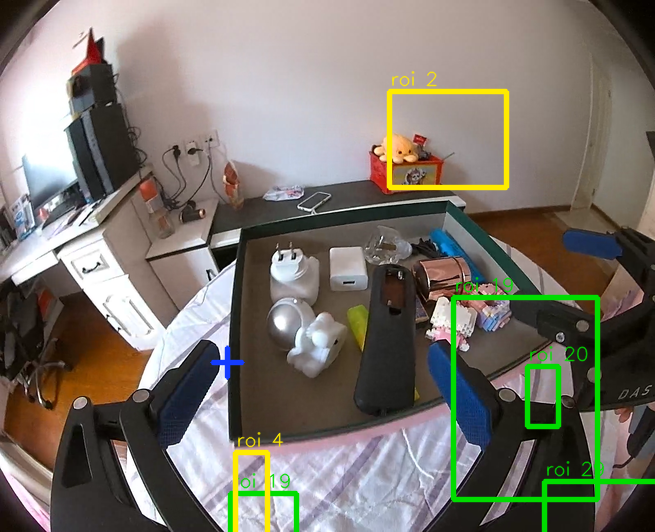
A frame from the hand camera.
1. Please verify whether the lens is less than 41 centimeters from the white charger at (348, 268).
Yep
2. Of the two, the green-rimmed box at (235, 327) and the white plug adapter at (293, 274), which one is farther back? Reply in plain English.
The white plug adapter is more distant.
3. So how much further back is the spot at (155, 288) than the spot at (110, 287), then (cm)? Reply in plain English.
19.0 centimeters, approximately.
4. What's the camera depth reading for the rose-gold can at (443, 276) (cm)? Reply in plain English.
I'd estimate 22.5 centimeters.
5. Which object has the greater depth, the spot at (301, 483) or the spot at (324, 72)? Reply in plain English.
Probably the spot at (324, 72).
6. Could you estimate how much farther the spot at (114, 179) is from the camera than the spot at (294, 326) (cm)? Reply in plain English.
By about 48.2 centimeters.
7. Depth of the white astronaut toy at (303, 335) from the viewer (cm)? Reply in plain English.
That's 18.4 centimeters.
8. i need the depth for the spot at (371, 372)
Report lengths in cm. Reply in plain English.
Looks like 17.3 centimeters.
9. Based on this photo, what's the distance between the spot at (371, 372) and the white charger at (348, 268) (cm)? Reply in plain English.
The distance is about 11.6 centimeters.
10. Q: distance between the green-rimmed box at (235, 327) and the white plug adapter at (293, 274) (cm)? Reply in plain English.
The distance is about 7.2 centimeters.
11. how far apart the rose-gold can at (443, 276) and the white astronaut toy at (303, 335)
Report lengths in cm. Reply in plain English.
The distance is about 14.5 centimeters.
